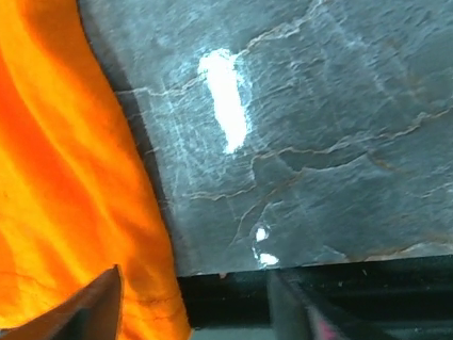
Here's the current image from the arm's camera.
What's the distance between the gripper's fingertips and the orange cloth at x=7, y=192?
8.3 centimetres
